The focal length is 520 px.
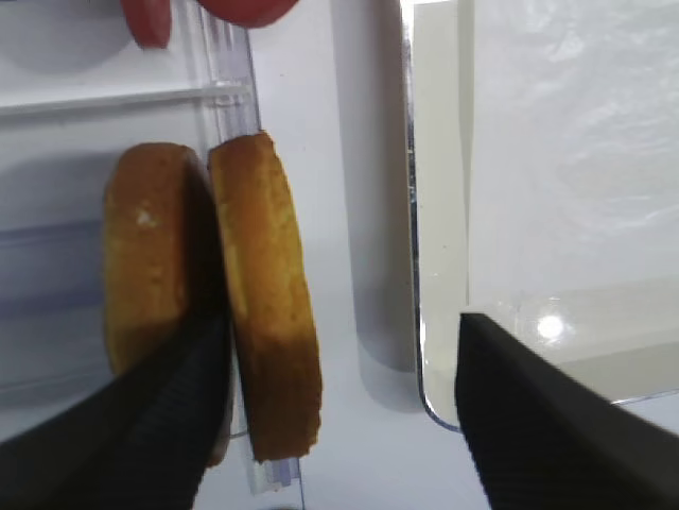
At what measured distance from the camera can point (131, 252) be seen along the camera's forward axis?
12.0cm

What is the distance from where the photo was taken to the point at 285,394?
0.401 ft

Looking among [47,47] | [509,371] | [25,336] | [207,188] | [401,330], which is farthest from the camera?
[401,330]

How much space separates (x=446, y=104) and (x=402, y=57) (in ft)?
0.087

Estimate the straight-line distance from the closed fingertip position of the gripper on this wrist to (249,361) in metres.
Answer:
0.022

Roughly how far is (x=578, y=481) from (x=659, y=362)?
0.244 meters

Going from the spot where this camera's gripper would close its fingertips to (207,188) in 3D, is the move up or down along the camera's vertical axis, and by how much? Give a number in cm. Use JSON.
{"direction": "up", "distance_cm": 4.1}

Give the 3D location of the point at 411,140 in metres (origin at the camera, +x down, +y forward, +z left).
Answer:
(-0.035, 0.202, -0.027)

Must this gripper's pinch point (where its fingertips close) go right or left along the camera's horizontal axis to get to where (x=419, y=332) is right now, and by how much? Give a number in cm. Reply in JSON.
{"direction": "right", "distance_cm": 3.3}

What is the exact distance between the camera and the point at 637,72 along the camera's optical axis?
229mm

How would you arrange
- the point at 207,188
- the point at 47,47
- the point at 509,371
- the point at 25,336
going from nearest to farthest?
the point at 509,371, the point at 207,188, the point at 47,47, the point at 25,336

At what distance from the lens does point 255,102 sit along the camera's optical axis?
0.204 meters

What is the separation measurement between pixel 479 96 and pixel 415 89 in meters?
0.028

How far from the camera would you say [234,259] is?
11.8 cm

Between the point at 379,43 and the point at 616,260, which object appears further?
the point at 616,260

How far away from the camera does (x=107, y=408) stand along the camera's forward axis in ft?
0.253

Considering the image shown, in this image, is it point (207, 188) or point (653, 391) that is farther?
point (653, 391)

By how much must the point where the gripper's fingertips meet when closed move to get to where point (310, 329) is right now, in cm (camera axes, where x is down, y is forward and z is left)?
(-0.5, 0.1, 0.8)

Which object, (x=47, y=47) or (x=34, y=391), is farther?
(x=34, y=391)

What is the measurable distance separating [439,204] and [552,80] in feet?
0.230

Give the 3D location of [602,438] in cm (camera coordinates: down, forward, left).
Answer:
(2.7, 6.8, -3.4)

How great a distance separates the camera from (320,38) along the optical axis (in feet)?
0.664

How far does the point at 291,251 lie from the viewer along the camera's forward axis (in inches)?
4.84

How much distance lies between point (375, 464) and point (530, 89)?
0.193 meters

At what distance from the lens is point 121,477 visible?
6.6 centimetres

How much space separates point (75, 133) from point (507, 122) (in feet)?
0.567

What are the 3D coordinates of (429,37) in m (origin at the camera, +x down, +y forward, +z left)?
(-0.077, 0.207, -0.035)
